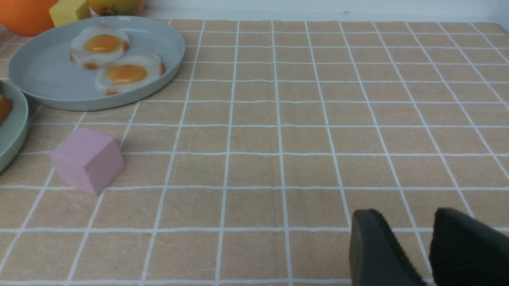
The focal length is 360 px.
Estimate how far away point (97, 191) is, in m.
0.282
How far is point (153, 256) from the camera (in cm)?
24.7
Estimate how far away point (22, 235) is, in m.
0.257
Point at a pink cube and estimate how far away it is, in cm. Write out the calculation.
Pixel: (88, 159)
Endpoints: (64, 182), (113, 137)
Apparent span = sqrt((113 - 64)^2 + (182 - 137)^2) = 67 px
True span: about 5.4 cm
Distance from the camera = focal length * true span / apparent span = 360 * 5.4 / 67 = 29.0 cm
